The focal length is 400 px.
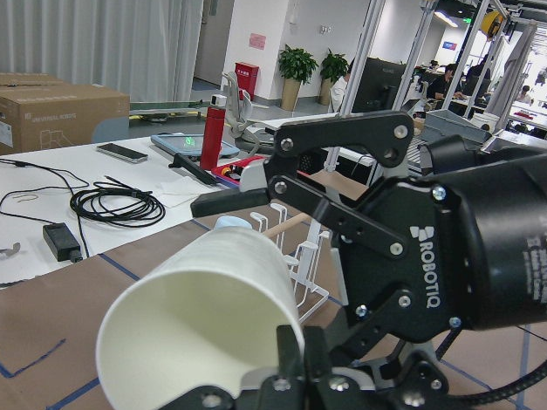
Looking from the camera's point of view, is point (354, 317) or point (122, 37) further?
point (122, 37)

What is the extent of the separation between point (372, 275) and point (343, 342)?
3.5cm

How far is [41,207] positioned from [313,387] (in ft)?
3.437

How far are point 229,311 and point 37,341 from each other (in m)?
0.461

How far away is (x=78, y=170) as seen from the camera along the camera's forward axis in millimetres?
1220

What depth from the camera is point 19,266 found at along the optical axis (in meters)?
0.783

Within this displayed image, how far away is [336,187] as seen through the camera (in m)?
1.345

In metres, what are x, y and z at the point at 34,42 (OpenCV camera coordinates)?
(-1.888, -1.286, 3.191)

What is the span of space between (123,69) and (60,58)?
630 millimetres

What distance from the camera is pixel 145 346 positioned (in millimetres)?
166

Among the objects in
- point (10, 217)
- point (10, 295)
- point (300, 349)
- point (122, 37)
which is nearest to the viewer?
point (300, 349)

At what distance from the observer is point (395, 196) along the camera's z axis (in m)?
0.176

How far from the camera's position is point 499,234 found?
15.8cm

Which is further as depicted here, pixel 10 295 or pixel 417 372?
pixel 10 295

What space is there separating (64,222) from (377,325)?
0.938 metres

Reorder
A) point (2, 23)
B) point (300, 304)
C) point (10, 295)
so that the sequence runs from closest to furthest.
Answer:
point (10, 295), point (300, 304), point (2, 23)

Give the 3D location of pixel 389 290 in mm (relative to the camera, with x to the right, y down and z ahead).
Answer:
(53, 39, 185)

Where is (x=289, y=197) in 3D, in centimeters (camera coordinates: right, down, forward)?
(0.7, -0.3, 17.8)

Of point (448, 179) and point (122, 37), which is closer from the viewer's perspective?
point (448, 179)

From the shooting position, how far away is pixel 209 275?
0.706 ft

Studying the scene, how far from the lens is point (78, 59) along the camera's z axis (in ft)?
11.596

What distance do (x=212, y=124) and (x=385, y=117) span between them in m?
1.250

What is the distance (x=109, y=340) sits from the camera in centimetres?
14.9
